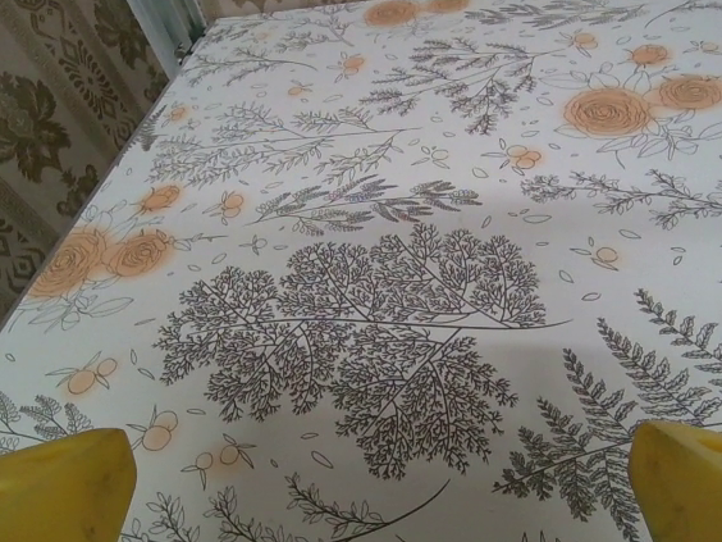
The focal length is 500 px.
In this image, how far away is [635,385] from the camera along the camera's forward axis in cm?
16.0

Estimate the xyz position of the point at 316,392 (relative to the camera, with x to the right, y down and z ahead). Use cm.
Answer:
(-1.6, 4.4, 18.1)

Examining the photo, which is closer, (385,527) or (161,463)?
(385,527)

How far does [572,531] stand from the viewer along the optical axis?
13.8 cm

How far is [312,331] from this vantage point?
19.8 cm

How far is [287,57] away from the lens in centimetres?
34.3

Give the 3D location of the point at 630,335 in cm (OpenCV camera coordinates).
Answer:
(9.4, 2.2, 17.1)

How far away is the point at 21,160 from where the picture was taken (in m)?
0.322

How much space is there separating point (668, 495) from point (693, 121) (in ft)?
0.692

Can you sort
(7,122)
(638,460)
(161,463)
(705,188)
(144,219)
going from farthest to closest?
1. (7,122)
2. (144,219)
3. (705,188)
4. (161,463)
5. (638,460)

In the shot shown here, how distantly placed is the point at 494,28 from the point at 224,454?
29.2 centimetres

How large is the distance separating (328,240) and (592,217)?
0.114 meters

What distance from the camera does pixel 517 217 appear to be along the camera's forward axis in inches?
8.40

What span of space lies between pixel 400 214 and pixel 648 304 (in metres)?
0.107

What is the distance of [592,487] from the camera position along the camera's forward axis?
14.4 centimetres

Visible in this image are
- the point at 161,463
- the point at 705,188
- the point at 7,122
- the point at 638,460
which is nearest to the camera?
the point at 638,460

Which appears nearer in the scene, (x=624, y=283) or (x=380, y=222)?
(x=624, y=283)

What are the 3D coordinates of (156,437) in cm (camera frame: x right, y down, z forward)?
(-7.4, 6.1, 18.2)

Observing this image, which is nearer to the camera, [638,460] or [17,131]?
[638,460]

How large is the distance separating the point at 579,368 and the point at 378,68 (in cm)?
22.4

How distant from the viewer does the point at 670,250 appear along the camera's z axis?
0.188 m

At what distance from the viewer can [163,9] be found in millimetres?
427

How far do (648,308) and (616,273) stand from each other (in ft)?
0.058
